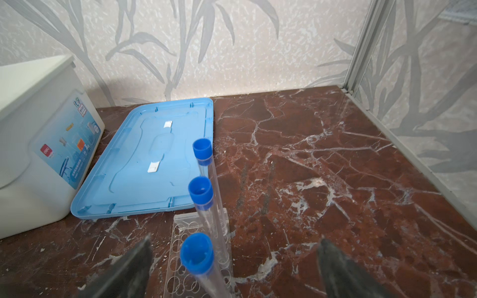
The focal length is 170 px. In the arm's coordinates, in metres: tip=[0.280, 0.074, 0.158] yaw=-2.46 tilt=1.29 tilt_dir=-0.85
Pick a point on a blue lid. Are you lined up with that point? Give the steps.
Blue lid: pixel (196, 249)
Going straight down, the gripper lands at: (247, 296)
Error right in the image ≈ -0.017 m
Error up in the image ≈ -0.004 m
Image right, in the arm's axes = (cos(yaw), sin(yaw)) = (cos(-2.46), sin(-2.46)) = (-0.777, -0.630)
Image up, in the arm's axes = (-sin(yaw), cos(yaw)) = (0.630, -0.777)
Move = error right · image right + error up · image up = -0.017 · (-0.777, -0.630) + (-0.004) · (0.630, -0.777) = (0.011, 0.014) m
Target = tip + move = (0.280, 0.074) + (0.011, 0.014) = (0.291, 0.088) m
Distance to move = √(0.011² + 0.014²) = 0.018 m
Lined up (within 0.02 m)? 0.018 < 0.02, so yes
